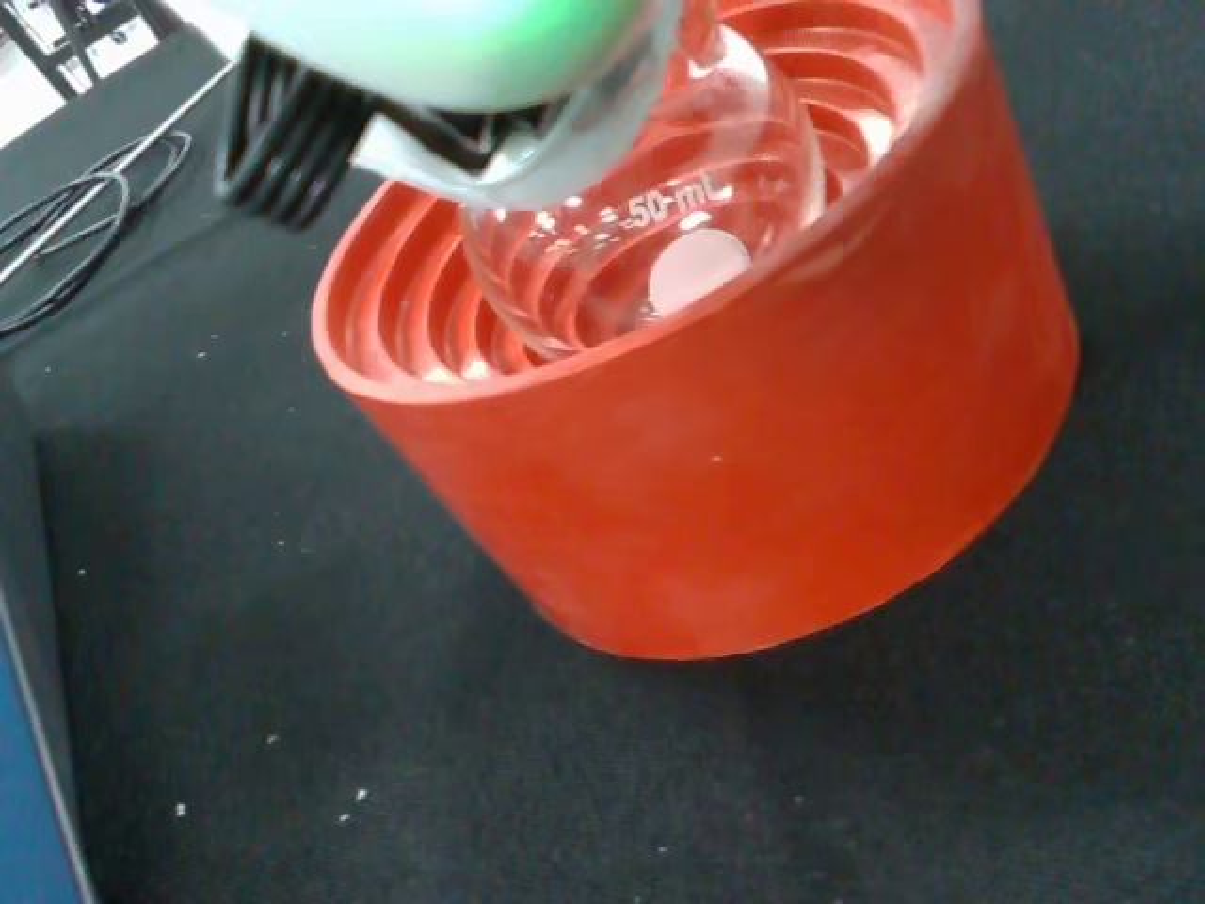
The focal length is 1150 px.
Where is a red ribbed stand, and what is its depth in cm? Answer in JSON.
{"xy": [755, 471], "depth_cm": 12.4}
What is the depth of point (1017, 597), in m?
0.13
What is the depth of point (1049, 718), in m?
0.12
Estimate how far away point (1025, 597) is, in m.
0.13
